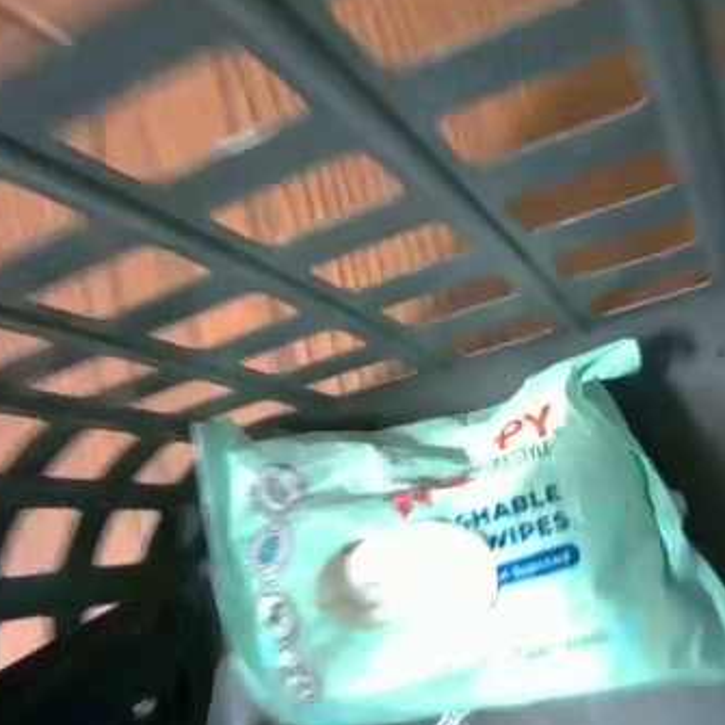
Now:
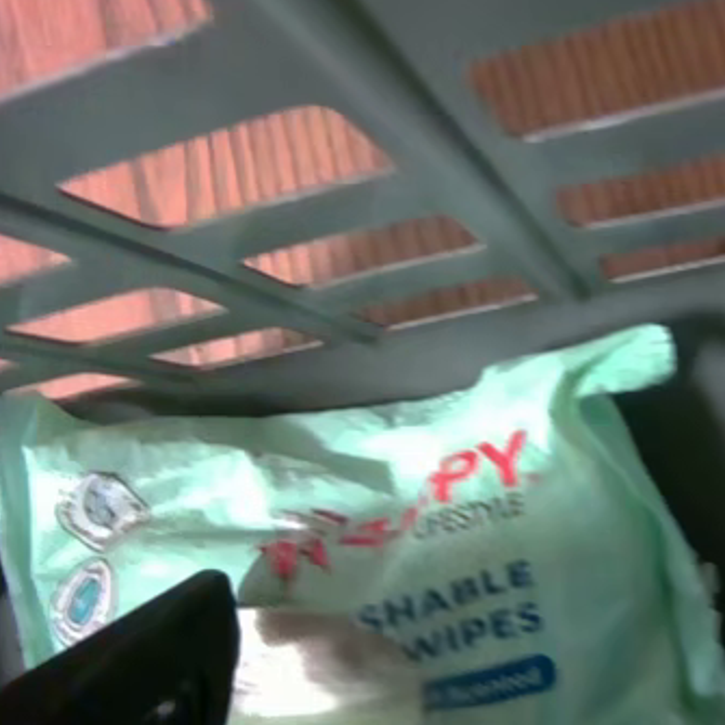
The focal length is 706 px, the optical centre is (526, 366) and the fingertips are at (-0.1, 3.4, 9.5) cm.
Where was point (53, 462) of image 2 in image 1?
[246, 459]
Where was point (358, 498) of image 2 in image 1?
[446, 468]
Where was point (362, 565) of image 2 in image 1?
[453, 497]
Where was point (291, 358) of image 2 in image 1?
[396, 385]
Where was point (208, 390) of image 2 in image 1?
[341, 413]
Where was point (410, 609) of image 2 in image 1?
[487, 516]
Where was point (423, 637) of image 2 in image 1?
[496, 534]
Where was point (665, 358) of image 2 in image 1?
[635, 356]
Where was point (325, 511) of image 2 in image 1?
[426, 477]
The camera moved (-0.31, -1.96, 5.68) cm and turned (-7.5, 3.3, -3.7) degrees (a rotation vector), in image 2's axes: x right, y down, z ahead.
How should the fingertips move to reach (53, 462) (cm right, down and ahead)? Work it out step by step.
Match in image 1: (246, 459)
Lens distortion: small
Without the rotation = (246, 459) rotated by (7.5, -3.3, 3.7) degrees = (197, 347)
Parallax in x = 197 - 53 = 144 px
Pixels from centre = 197 - 526 = -329 px
Depth = (focal length · move right - pixels from centre · move ahead) / parallax = (706 · (-0.31) - (-329) · 5.68) / 144 = (-218.86 - (-1868.72)) / 144 = 1649.86 / 144 = 11.5 cm
Right of the camera = (x - centre x) · depth / focal length = (53 - 526) · 11.5 / 706 = -7.7 cm
Down from the camera = (y - centre y) · depth / focal length = (462 - 366) · 11.5 / 706 = 1.6 cm
Offset = (right, down, depth) - fingertips = (-7.7, 1.6, 11.5) - (-0.1, 3.4, 9.5) = (-7.6, -1.8, 2.0) cm
Between the fingers? no
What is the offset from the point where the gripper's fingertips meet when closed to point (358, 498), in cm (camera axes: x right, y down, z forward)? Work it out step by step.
Match in image 1: (446, 468)
Lens distortion: small
Without the rotation = (446, 468) rotated by (7.5, -3.3, 3.7) degrees = (402, 369)
Parallax in y = 369 - 498 = -129 px
Pixels from centre = 369 - 366 = 3 px
Depth = (focal length · move down - pixels from centre · move ahead) / parallax = (706 · (-1.96) - 3 · 5.68) / (-129) = (-1383.76 - 17.04) / (-129) = -1400.8 / (-129) = 10.9 cm
Right of the camera = (x - centre x) · depth / focal length = (358 - 526) · 10.9 / 706 = -2.6 cm
Down from the camera = (y - centre y) · depth / focal length = (498 - 366) · 10.9 / 706 = 2.0 cm
Offset = (right, down, depth) - fingertips = (-2.6, 2.0, 10.9) - (-0.1, 3.4, 9.5) = (-2.5, -1.4, 1.4) cm
Between the fingers? no
